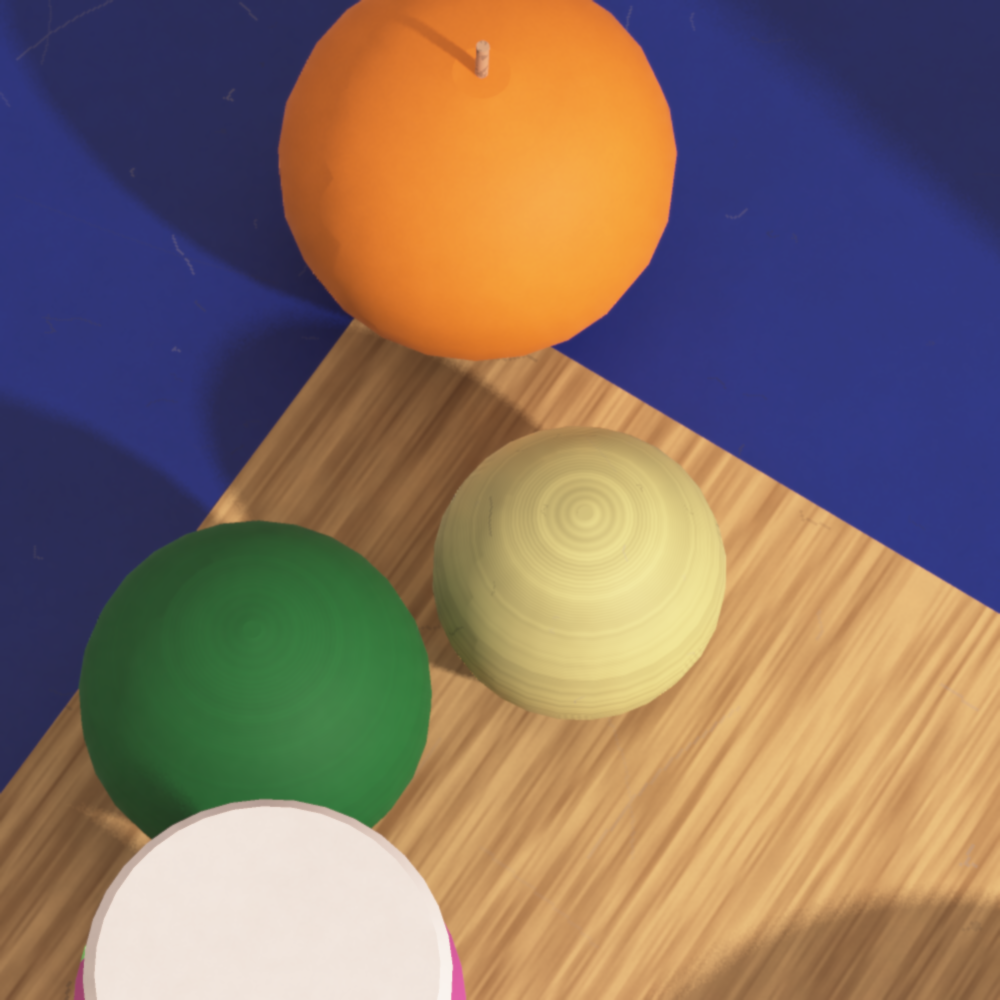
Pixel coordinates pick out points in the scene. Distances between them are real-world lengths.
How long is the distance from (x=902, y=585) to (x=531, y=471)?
93 mm

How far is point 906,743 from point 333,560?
0.127 metres

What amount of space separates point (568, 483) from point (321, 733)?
6.9cm

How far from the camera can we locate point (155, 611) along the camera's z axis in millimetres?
858

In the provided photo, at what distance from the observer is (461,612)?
2.898 ft

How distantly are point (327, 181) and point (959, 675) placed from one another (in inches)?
6.26

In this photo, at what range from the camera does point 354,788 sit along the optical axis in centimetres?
86.0

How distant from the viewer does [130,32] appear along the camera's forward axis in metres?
0.978

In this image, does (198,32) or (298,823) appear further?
(198,32)

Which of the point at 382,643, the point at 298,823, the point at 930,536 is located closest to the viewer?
the point at 298,823

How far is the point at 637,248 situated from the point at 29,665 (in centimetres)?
14.5

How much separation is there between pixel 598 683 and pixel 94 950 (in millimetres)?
148

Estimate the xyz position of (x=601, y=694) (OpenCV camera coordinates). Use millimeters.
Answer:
(19, 37, 883)

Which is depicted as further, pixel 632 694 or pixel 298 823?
pixel 632 694

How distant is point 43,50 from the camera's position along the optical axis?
97.5 cm

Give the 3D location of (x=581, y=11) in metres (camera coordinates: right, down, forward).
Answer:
(0.016, -0.095, 0.909)

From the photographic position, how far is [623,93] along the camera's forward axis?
90.2 cm

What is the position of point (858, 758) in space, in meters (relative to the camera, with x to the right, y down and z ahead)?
(0.070, 0.051, 0.915)

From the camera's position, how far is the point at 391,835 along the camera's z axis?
2.973 feet

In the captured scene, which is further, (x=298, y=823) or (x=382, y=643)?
(x=382, y=643)

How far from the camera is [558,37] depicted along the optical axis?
900 millimetres

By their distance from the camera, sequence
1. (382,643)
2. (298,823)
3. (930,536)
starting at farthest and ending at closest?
(930,536)
(382,643)
(298,823)

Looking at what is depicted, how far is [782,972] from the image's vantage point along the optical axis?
897mm
